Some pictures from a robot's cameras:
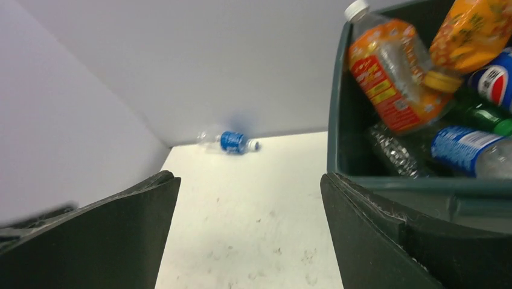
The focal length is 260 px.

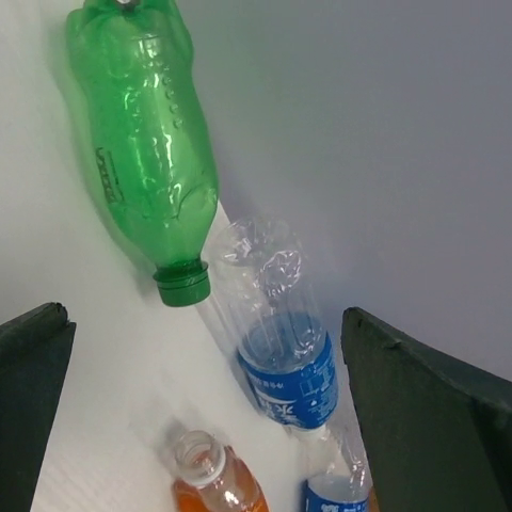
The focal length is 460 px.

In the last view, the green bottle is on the left.
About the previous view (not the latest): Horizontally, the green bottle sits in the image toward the right.
